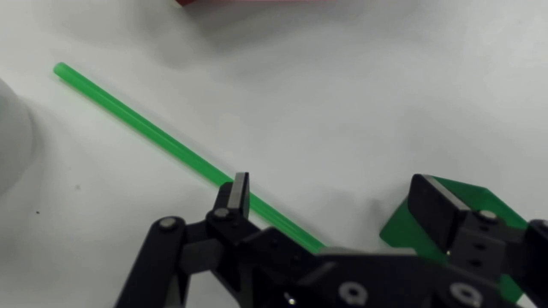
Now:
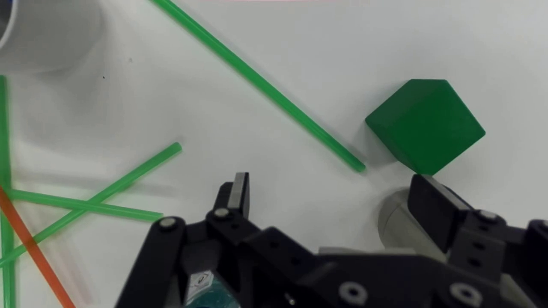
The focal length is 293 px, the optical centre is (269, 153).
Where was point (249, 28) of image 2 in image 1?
[240, 137]
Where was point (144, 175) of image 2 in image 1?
out of view
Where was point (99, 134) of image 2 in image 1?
[28, 293]
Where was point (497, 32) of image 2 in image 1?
[541, 126]
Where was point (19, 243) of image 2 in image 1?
out of view
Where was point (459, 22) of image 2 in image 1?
[495, 116]
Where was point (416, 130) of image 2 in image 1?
hidden
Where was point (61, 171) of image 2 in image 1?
out of view
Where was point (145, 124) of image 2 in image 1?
[97, 272]
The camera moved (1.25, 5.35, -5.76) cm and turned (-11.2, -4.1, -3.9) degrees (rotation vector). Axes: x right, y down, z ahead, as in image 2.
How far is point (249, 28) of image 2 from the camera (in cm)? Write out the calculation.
Match in image 1: (240, 137)
Lens distortion: small
With the camera's turn undone = (240, 137) rotated by (11.2, 4.1, 3.9) degrees = (264, 77)
Shift in y = 77 − 28 = 49 px
Pixels from centre = 77 − 153 = -76 px
Depth = (focal length × move down − pixels from centre × move ahead) ÷ shift = (293 × 5.35 − (-76) × (-5.76)) ÷ 49 = (1567.55 − 437.76) ÷ 49 = 1129.79 ÷ 49 = 23.1 cm
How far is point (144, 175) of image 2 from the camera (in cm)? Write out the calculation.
Match in image 1: out of view, so can't triangulate
Estimated depth ≈ 26.2 cm
